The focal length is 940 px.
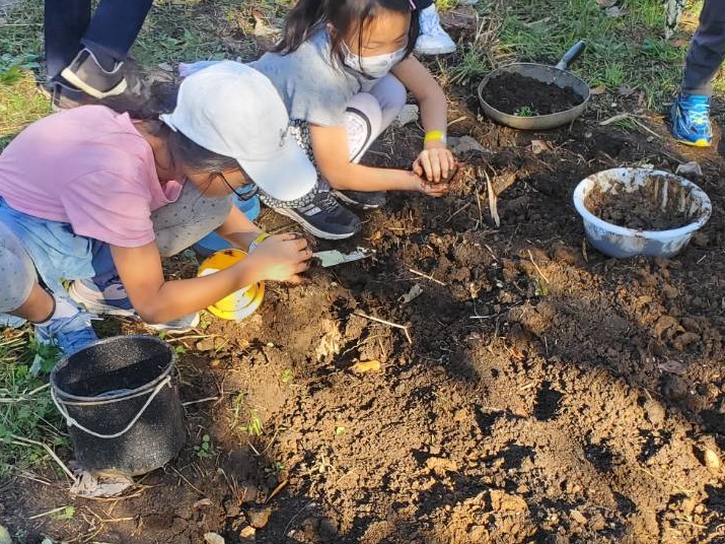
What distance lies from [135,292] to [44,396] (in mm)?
531

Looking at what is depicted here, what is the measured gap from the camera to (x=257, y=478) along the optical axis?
2.80 metres

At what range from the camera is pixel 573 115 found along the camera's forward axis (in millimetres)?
4138

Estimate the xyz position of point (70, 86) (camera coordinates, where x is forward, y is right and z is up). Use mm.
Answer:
(4108, -1285, 810)

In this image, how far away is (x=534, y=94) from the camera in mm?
4375

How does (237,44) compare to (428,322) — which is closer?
(428,322)

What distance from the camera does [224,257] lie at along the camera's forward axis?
3.22m

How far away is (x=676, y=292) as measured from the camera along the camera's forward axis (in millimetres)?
3324

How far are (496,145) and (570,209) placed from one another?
1.76 ft

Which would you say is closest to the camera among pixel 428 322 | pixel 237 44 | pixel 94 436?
pixel 94 436

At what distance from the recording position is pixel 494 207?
12.2 ft

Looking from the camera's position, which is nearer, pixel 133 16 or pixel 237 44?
pixel 133 16

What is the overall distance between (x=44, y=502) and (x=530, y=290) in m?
1.79

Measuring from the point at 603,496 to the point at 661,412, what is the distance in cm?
39

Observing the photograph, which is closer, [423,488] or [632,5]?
[423,488]

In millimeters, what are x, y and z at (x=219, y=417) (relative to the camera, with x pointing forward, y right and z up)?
(2947, -457, -465)

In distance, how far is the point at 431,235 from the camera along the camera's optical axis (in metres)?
3.64

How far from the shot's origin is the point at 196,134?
2708 millimetres

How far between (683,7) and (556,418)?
2781mm

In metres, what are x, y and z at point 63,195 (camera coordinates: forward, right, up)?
(2.71, -0.88, 0.22)

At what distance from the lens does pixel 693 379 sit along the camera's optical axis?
3.04 metres

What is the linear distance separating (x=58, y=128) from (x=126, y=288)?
522mm

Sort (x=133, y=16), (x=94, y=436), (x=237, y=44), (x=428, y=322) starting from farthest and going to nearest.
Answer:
(x=237, y=44), (x=133, y=16), (x=428, y=322), (x=94, y=436)
